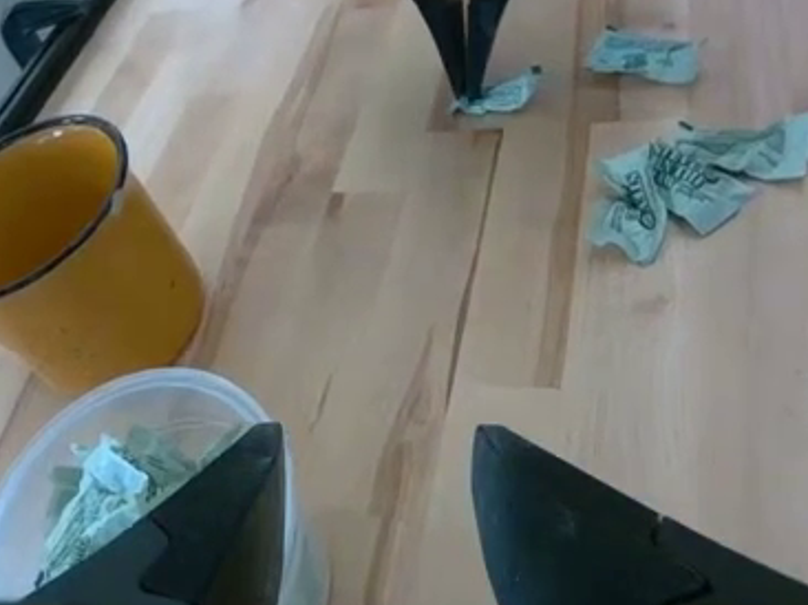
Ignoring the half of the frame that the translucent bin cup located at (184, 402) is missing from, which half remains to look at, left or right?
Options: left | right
left
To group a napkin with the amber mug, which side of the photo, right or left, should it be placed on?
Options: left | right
left
